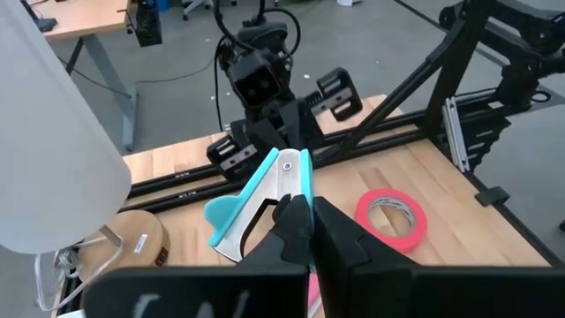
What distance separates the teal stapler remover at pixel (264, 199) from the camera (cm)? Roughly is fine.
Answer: about 13cm
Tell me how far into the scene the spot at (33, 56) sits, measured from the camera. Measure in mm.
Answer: about 237mm
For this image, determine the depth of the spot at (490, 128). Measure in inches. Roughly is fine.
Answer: about 27in
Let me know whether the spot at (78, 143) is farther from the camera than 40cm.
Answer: no
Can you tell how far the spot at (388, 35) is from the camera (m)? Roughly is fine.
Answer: about 2.84m
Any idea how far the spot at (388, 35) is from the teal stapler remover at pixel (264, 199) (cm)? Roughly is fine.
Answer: about 317cm
